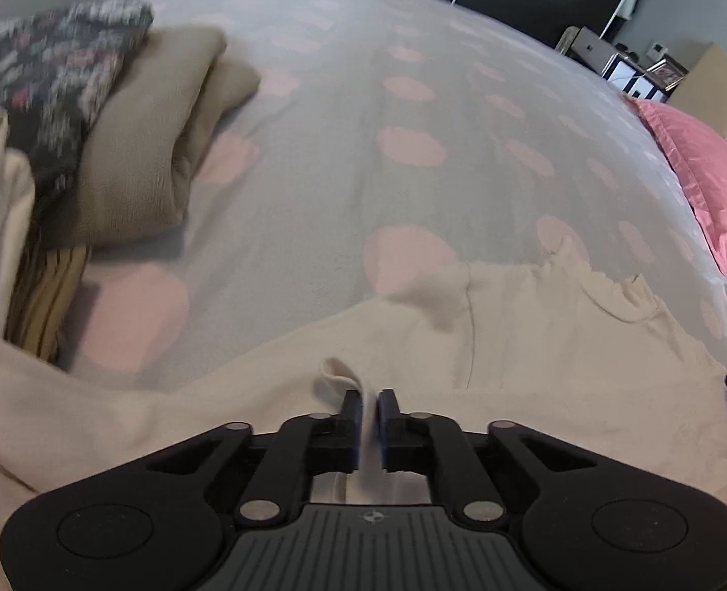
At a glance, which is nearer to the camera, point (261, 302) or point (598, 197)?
point (261, 302)

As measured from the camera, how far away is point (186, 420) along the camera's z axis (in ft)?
0.516

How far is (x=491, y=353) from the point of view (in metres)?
0.238

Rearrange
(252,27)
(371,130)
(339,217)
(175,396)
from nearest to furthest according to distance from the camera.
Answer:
(175,396) → (339,217) → (371,130) → (252,27)

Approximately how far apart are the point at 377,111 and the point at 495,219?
179 mm

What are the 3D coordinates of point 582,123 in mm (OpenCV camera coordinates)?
(441, -356, 628)

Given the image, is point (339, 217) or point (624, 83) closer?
point (339, 217)

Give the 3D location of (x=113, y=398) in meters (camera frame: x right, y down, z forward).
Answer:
(-0.118, 0.047, 0.146)

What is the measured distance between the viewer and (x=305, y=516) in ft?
0.189

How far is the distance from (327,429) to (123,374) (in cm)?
14.0

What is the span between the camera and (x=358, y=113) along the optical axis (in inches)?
14.71

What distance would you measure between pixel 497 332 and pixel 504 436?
6.67 inches

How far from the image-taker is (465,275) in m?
0.246

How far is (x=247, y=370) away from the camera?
0.193 meters

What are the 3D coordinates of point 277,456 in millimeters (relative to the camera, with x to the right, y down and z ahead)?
(-19, 36, 78)

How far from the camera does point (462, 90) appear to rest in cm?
50.3

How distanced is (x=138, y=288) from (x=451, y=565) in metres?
0.222

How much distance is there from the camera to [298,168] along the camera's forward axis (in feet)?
0.977

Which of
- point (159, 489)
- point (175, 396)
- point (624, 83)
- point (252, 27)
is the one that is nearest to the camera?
point (159, 489)

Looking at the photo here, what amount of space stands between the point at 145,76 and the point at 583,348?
15.70 inches

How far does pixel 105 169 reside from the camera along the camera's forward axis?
177 mm

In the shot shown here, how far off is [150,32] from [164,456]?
0.425 m
